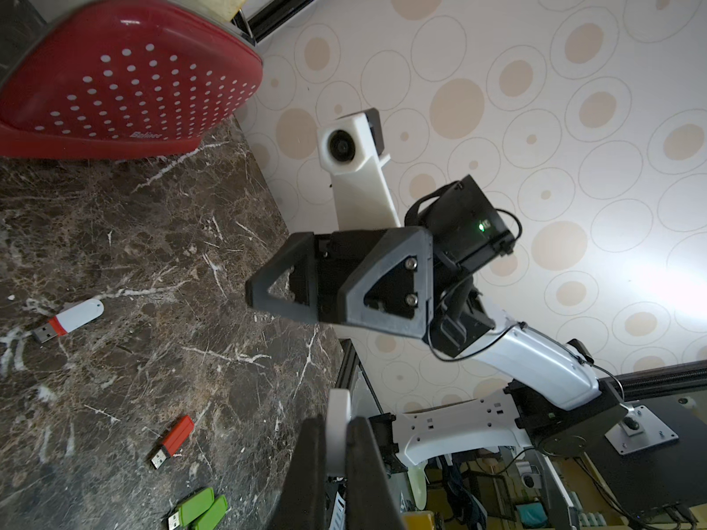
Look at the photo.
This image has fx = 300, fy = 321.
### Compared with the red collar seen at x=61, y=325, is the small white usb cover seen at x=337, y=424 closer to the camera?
Yes.

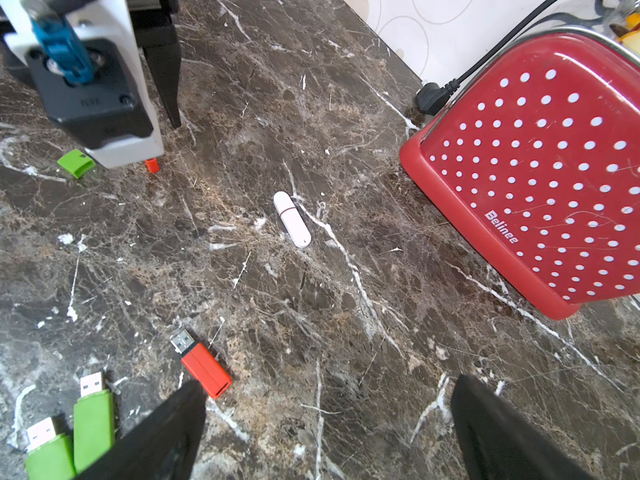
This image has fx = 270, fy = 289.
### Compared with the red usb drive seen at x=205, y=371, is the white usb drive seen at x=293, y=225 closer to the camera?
No.

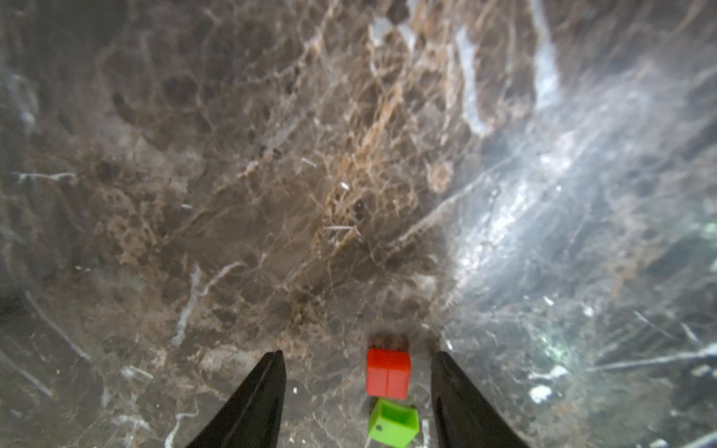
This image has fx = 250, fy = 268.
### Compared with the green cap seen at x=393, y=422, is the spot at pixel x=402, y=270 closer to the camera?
Yes.

